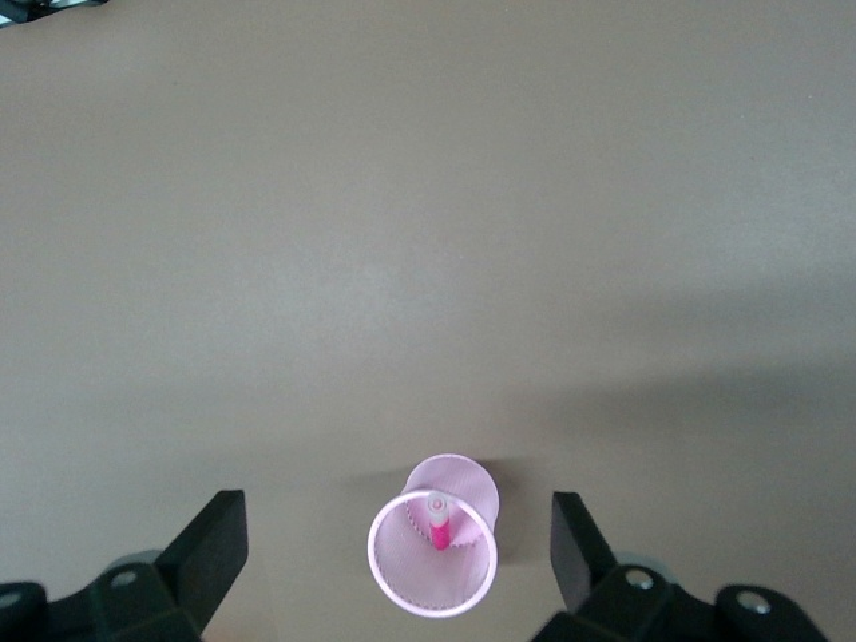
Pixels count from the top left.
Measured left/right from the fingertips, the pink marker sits 0.014 metres to the right.
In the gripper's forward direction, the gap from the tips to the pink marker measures 0.181 metres.
